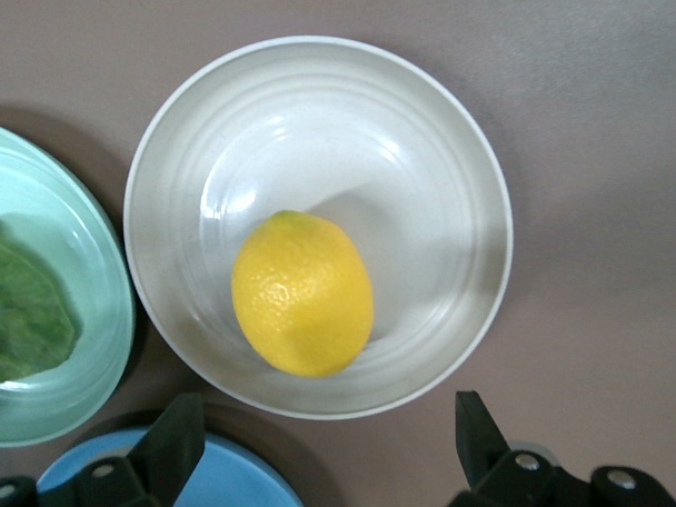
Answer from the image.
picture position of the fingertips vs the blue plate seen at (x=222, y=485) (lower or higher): higher
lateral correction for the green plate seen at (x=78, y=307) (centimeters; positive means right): -15.7
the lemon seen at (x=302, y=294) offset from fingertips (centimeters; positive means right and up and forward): (-1.2, +3.6, +2.0)
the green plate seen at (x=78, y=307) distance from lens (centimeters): 25.7
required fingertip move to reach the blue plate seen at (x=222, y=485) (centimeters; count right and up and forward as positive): (-7.2, -10.2, +9.0)
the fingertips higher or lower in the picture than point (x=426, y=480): higher
